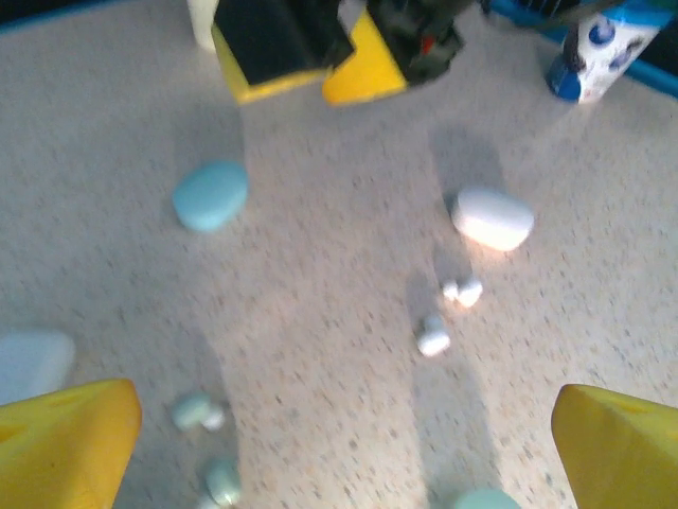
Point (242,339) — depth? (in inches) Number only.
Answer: 10.0
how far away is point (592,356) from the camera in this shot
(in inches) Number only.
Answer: 10.8
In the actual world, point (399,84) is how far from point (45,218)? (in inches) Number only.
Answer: 10.4
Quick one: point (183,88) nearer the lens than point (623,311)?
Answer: no
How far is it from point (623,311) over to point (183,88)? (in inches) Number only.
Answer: 16.5
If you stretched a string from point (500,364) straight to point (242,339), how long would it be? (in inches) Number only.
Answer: 6.5
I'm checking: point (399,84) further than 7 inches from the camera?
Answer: yes
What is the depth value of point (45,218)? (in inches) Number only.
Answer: 11.4
